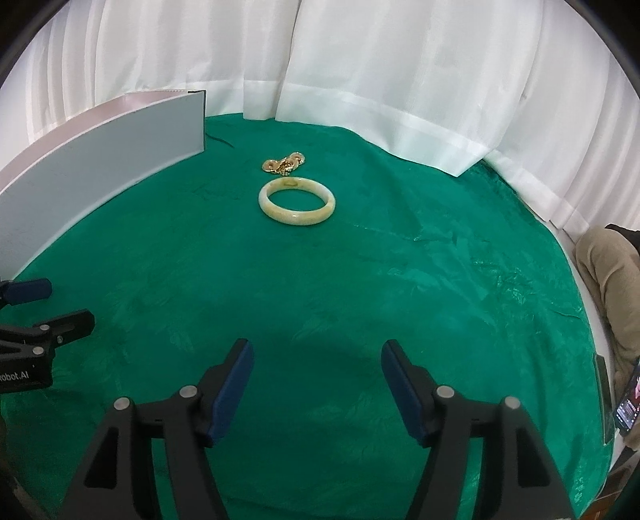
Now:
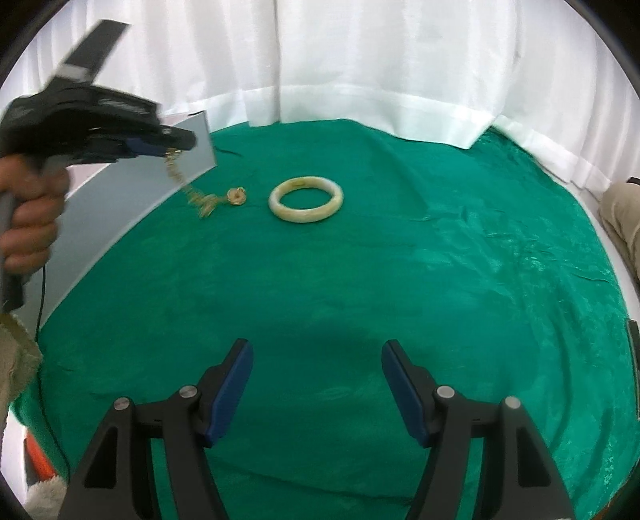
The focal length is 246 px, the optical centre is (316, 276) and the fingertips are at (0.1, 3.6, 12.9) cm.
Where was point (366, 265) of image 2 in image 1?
[358, 278]
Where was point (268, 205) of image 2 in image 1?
[257, 201]
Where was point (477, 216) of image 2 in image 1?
[466, 243]
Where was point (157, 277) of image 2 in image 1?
[130, 260]
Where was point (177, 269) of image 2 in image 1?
[152, 254]
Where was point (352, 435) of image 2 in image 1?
[344, 457]
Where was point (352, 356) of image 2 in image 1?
[344, 373]
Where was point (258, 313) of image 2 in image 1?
[243, 316]
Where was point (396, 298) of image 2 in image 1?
[388, 316]
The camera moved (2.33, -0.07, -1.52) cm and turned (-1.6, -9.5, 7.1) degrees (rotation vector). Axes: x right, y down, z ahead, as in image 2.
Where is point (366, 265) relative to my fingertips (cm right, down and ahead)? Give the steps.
In image 1: (358, 278)
Lens distortion: small
With the camera's turn undone = (358, 278) rotated by (1.6, 9.5, -7.1) degrees = (401, 263)
Parallax in x = 401 − 366 = 35 px
Pixels from centre = 401 − 316 = 85 px
Depth = (focal length × move right − pixels from centre × move ahead) / parallax = (246 × 2.33 − 85 × (-1.52)) / 35 = (573.18 − (-129.2)) / 35 = 702.38 / 35 = 20.1 cm
Right of the camera = (x − centre x) × depth / focal length = (366 − 316) × 20.1 / 246 = 4.1 cm
Down from the camera = (y − centre y) × depth / focal length = (265 − 276) × 20.1 / 246 = -0.9 cm
From the fingertips = (right, down, depth) − fingertips = (4.1, -0.9, 20.1) − (0.1, 3.6, 12.9) = (4.0, -4.5, 7.2) cm
Between the fingers? no
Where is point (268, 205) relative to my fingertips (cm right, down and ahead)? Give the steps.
In image 1: (257, 201)
Lens distortion: small
With the camera's turn undone = (257, 201) rotated by (1.6, 9.5, -7.1) degrees = (289, 201)
Parallax in x = 289 − 268 = 21 px
Pixels from centre = 289 − 316 = -27 px
Depth = (focal length × move right − pixels from centre × move ahead) / parallax = (246 × 2.33 − (-27) × (-1.52)) / 21 = (573.18 − 41.04) / 21 = 532.14 / 21 = 25.3 cm
Right of the camera ≈ -5.2 cm
Down from the camera ≈ -7.6 cm
From the fingertips = (right, down, depth) − fingertips = (-5.2, -7.6, 25.3) − (0.1, 3.6, 12.9) = (-5.3, -11.2, 12.4) cm
Between the fingers? no
